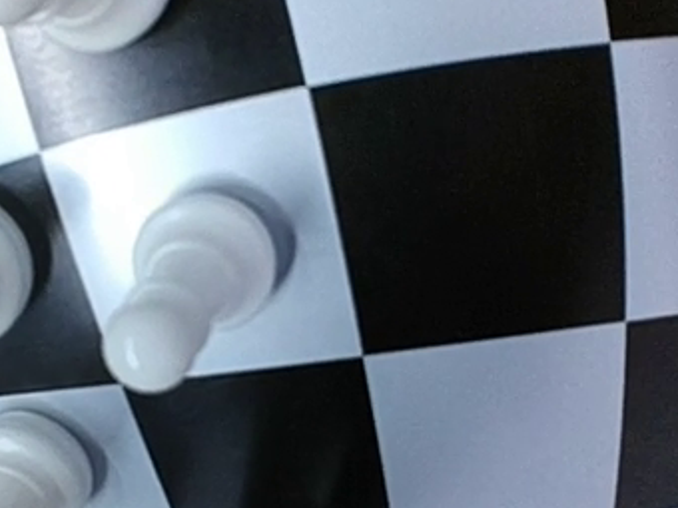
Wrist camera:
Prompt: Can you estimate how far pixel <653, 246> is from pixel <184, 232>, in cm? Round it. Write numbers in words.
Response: five centimetres

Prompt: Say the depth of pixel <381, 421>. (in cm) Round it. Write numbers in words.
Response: eight centimetres

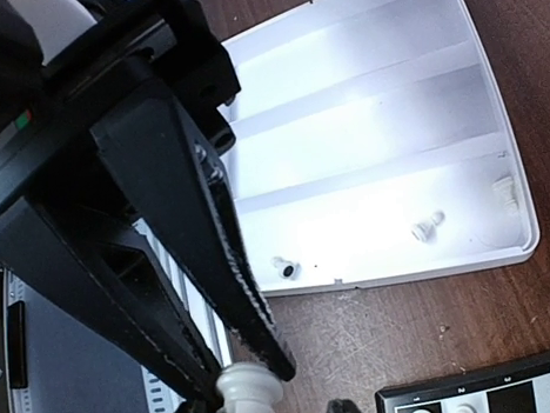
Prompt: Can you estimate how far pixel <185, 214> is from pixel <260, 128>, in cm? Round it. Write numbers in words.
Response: thirty-one centimetres

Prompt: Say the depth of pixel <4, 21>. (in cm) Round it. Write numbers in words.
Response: four centimetres

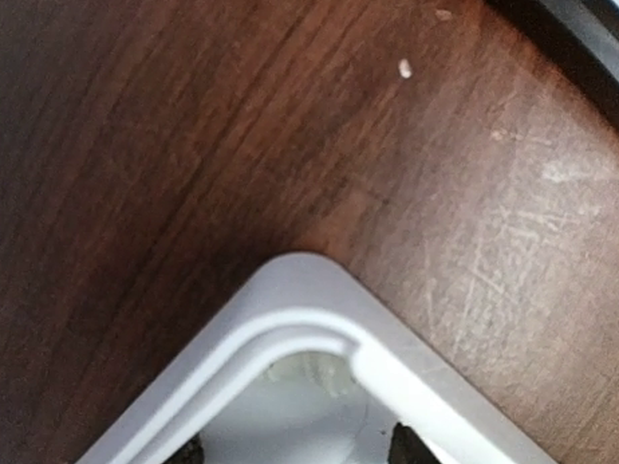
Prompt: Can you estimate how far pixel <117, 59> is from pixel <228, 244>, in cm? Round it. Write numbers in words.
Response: five centimetres

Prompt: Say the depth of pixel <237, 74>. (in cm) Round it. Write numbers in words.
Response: nine centimetres

